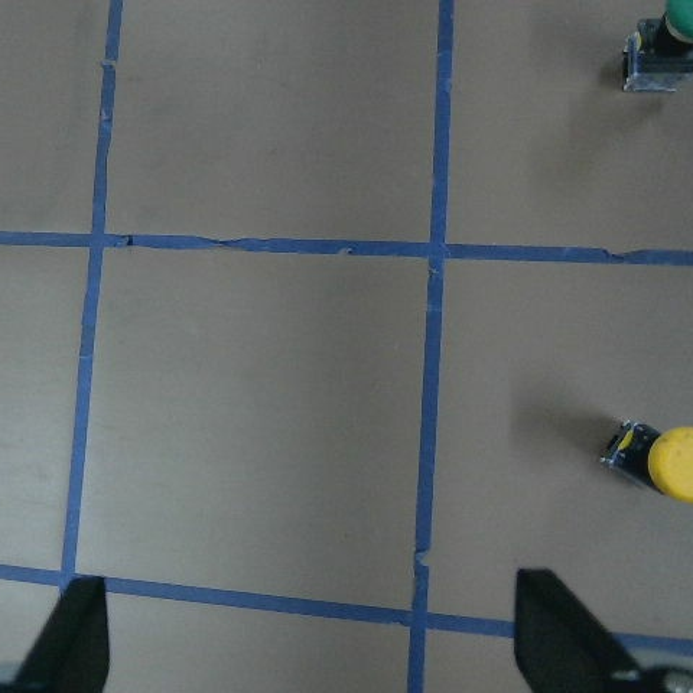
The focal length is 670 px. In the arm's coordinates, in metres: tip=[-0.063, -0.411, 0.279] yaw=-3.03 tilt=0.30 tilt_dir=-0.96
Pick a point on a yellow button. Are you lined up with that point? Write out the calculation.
Yellow button: at (682, 455)
Where the gripper would land: (345, 499)
Gap right in the picture ≈ 0.175 m
Gap up in the picture ≈ 0.025 m
Picture right, in the arm's axes = (cos(yaw), sin(yaw)) = (cos(-3.03), sin(-3.03)) = (-0.994, -0.111)
Picture up, in the arm's axes = (-sin(yaw), cos(yaw)) = (0.111, -0.994)
Move = gap right × picture right + gap up × picture up = 0.175 × (-0.994, -0.111) + 0.025 × (0.111, -0.994) = (-0.171, -0.044) m
New position = tip + move = (-0.063, -0.411) + (-0.171, -0.044) = (-0.234, -0.455) m
Distance to move = √((-0.171)² + (-0.044)²) = 0.177 m
Lined up (within 0.02 m)? 0.177 ≥ 0.02, so no
